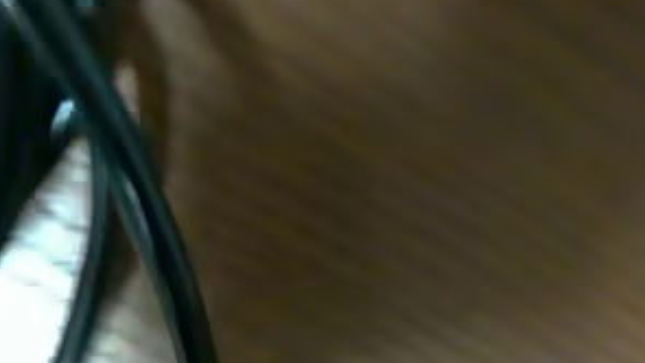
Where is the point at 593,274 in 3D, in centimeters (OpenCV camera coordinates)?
(4.0, 1.4, 11.3)

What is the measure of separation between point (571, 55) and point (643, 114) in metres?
0.014

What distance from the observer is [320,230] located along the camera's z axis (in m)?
0.102

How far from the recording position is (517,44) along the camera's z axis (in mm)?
102

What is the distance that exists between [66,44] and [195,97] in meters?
0.018

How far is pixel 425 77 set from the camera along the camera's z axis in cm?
10.0

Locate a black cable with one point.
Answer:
[156, 261]

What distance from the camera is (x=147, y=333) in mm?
101

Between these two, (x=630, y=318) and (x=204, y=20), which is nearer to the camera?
(x=204, y=20)

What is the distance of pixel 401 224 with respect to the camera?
0.104 metres

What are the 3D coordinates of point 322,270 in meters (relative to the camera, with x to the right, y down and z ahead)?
(0.000, 0.013, 0.104)

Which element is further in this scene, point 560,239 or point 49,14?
point 560,239

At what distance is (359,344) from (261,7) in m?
0.051

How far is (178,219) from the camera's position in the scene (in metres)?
0.098

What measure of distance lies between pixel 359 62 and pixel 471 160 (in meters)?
0.021

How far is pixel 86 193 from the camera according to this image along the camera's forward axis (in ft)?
0.311

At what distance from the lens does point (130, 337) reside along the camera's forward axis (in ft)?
0.329
